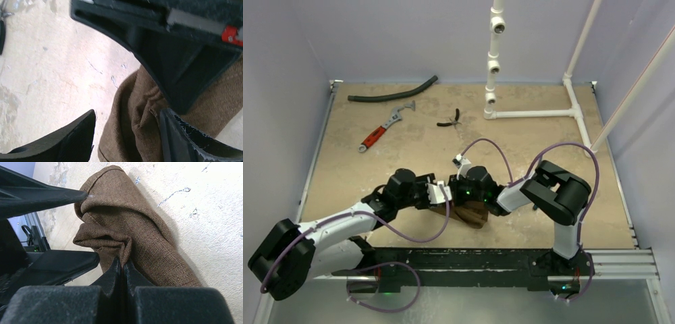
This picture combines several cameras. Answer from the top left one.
Along the gripper's pointing direction, the napkin near (x=127, y=128) lies ahead of the fingertips by 0.8 cm.
